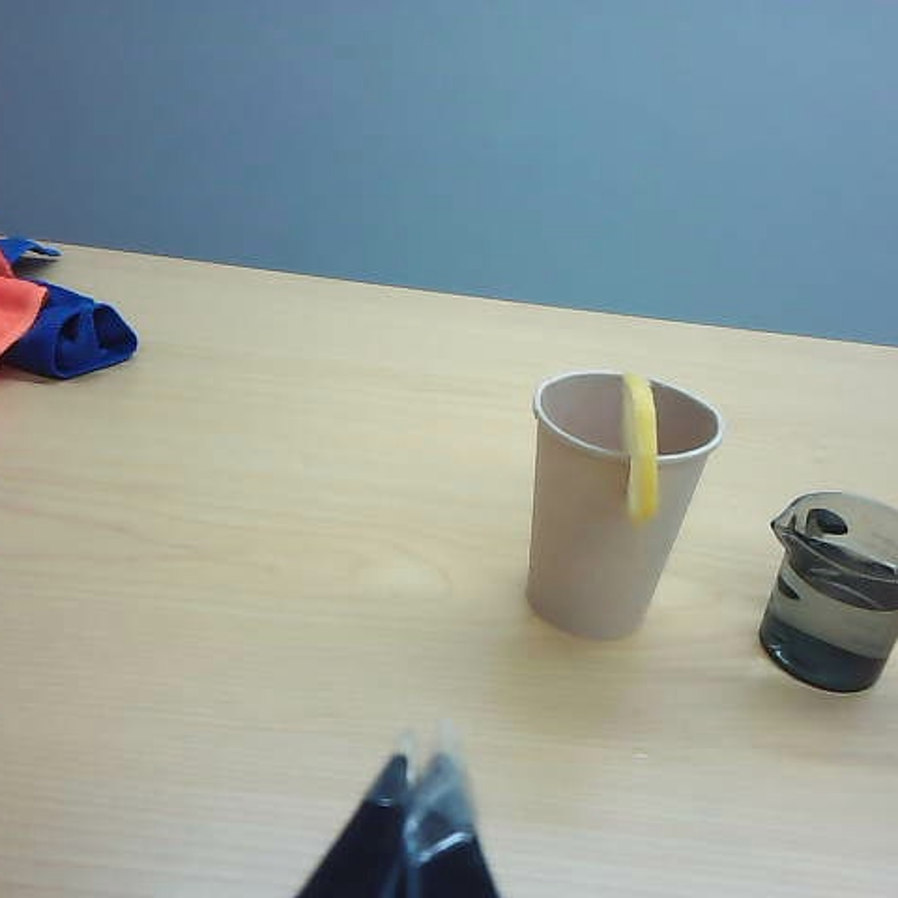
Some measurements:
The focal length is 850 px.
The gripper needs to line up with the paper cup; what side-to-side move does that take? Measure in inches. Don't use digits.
right by two inches
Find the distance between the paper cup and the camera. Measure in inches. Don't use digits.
twelve inches
